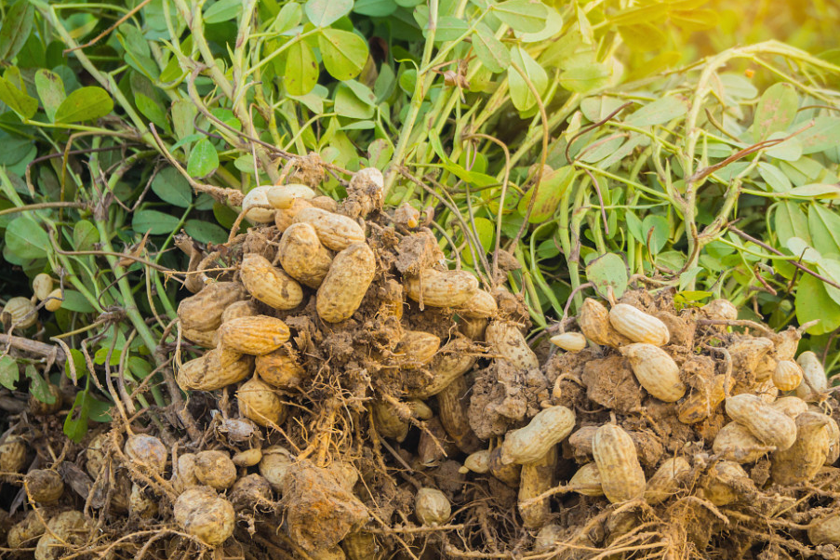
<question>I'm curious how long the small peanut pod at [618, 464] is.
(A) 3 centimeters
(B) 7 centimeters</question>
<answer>A</answer>
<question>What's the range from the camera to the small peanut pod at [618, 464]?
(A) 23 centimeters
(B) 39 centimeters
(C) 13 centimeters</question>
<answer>B</answer>
